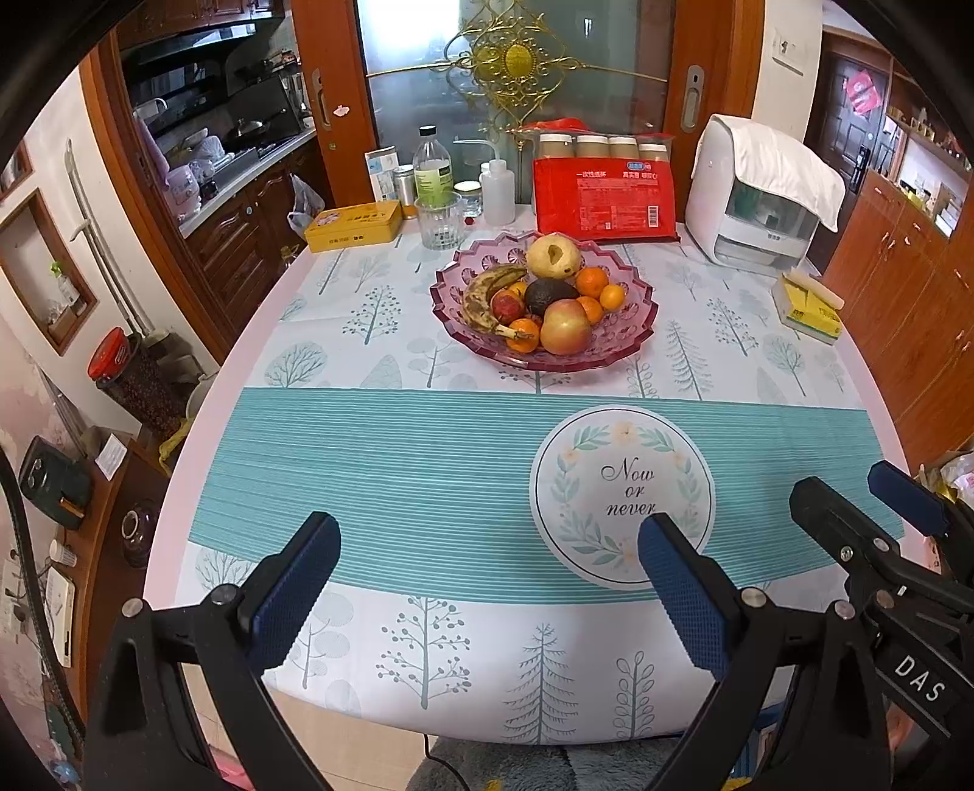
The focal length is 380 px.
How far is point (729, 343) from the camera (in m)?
0.469
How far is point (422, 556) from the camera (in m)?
0.329
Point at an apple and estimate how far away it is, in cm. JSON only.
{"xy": [566, 330], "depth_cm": 40.6}
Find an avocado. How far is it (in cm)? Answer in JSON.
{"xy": [542, 292], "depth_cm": 45.1}
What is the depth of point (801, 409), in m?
0.396
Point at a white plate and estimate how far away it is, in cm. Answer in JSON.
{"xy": [610, 468], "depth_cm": 37.1}
